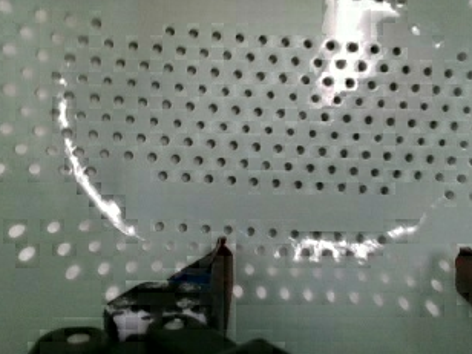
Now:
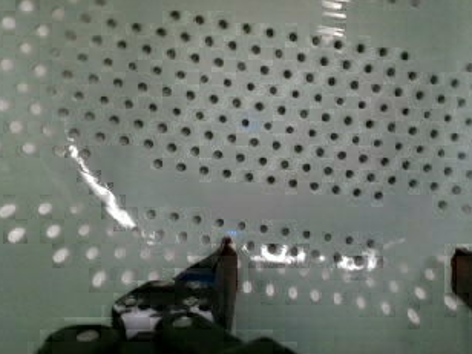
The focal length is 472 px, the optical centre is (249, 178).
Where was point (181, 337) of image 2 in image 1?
on the gripper
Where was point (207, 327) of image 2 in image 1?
on the gripper
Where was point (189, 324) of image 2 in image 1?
on the gripper
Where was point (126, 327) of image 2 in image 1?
on the gripper
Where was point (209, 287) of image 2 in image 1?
on the gripper
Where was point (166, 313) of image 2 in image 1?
on the gripper
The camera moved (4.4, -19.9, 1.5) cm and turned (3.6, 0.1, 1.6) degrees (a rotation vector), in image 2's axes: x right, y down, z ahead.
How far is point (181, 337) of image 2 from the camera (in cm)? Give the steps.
In image 1: it moves with the camera, so can't triangulate
Depth ~ 9.8 cm
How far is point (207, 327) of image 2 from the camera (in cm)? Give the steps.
In image 1: it moves with the camera, so can't triangulate
Depth ~ 10.3 cm
